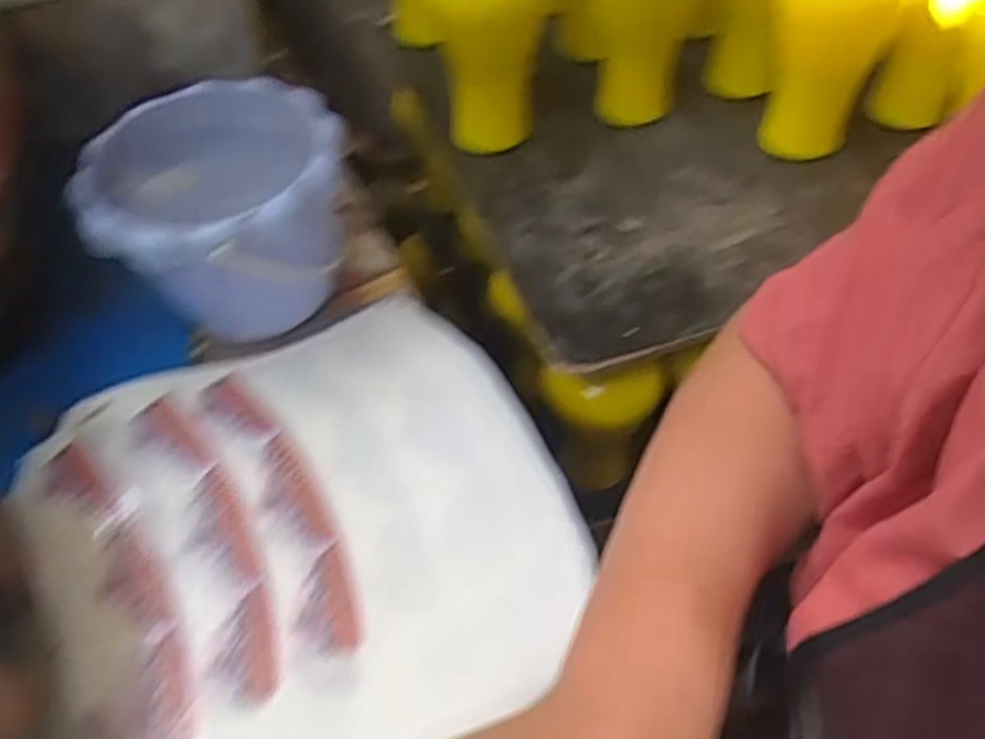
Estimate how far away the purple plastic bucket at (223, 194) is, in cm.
51.3
